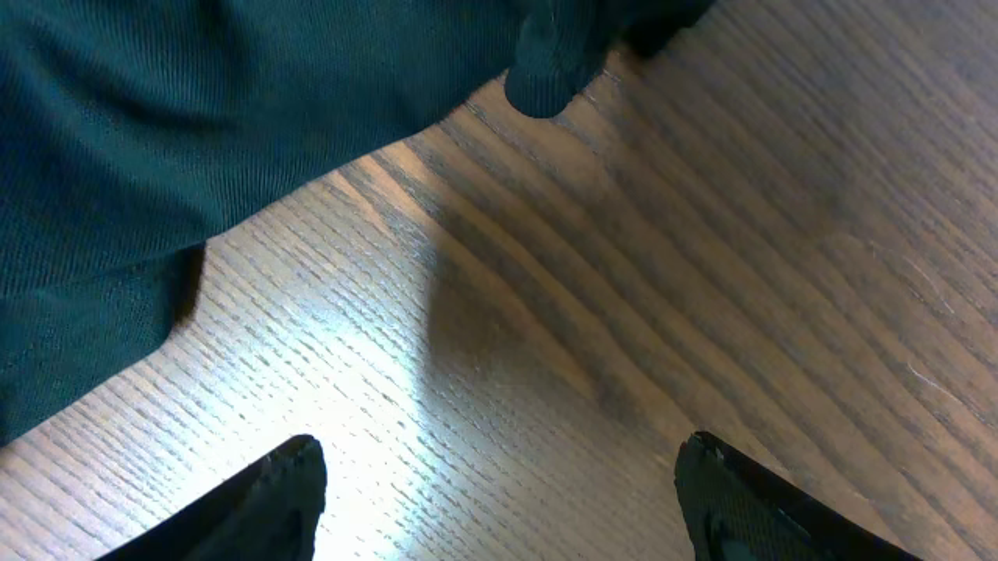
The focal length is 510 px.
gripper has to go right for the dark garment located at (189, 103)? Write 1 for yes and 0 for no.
0
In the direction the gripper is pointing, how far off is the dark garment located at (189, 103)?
About 2.2 inches
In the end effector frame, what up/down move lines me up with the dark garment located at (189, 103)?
2.3 inches up
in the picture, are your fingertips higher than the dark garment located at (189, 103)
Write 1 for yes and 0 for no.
0
